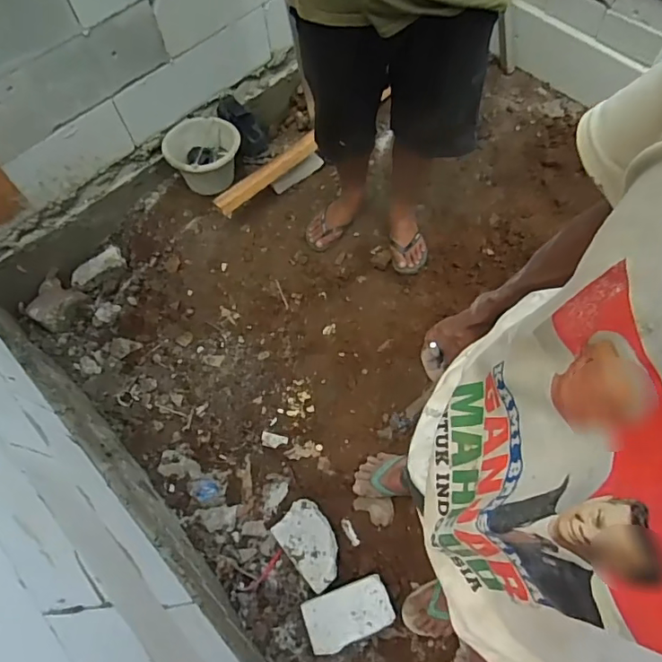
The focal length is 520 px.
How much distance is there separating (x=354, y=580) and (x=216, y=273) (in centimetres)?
106.9

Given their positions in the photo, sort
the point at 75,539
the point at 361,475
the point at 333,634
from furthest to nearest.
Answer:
the point at 361,475, the point at 333,634, the point at 75,539

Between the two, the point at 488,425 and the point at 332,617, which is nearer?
the point at 488,425

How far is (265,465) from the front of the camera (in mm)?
1509

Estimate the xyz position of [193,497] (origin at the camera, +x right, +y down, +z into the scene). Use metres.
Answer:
(-0.386, 0.467, 1.465)

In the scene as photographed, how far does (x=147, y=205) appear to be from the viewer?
1.89 meters

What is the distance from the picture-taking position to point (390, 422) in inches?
58.51

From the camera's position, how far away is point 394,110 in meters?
1.25

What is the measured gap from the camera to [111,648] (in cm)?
69.0

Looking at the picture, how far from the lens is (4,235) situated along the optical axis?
5.429 feet

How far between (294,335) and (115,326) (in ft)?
2.04

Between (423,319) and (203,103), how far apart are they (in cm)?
110.6

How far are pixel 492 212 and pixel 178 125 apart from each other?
43.58 inches

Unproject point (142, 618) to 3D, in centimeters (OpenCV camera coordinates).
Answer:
(-31.1, 47.3, 86.0)

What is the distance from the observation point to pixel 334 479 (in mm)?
1455

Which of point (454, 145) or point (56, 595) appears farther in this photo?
point (454, 145)

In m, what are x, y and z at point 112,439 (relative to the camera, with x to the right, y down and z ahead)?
(-0.626, 0.310, 1.496)

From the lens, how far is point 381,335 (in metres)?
1.57

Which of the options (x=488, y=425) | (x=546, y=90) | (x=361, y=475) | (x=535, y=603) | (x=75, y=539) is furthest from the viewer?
(x=546, y=90)

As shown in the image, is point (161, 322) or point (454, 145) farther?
point (161, 322)

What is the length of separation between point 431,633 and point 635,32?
5.919 ft

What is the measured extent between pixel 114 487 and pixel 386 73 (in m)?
1.17

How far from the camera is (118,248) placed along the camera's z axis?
6.030 ft
